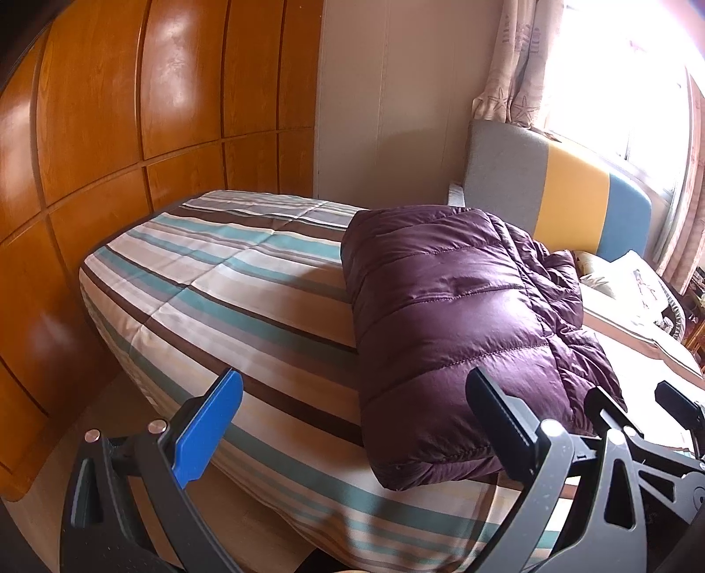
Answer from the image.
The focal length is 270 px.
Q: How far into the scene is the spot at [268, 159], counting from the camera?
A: 1182 mm.
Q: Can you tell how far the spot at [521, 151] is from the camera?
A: 892 mm.
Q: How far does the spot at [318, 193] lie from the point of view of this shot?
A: 1707 mm.
